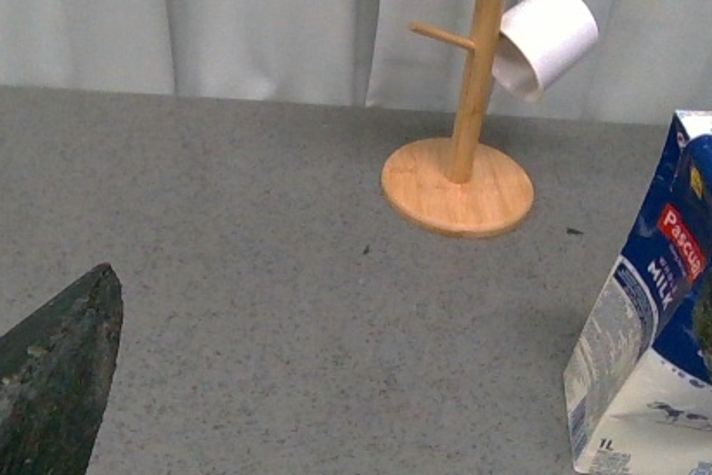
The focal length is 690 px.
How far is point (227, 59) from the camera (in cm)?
69.9
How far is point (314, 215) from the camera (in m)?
0.56
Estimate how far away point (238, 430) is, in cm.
39.4
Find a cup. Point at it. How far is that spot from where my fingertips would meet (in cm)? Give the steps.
Where the fingertips would meet: at (407, 291), depth ≈ 10.2 cm
Cup: at (548, 32), depth ≈ 51.1 cm
Ahead = object depth - fingertip depth = 51.1 - 10.2 = 40.9 cm
Right of the fingertips ≈ 14.6 cm
Down from the fingertips ≈ -11.7 cm
Total distance = √(ahead² + right² + down²) = √(40.9² + 14.6² + (-11.7)²) = 45.0 cm
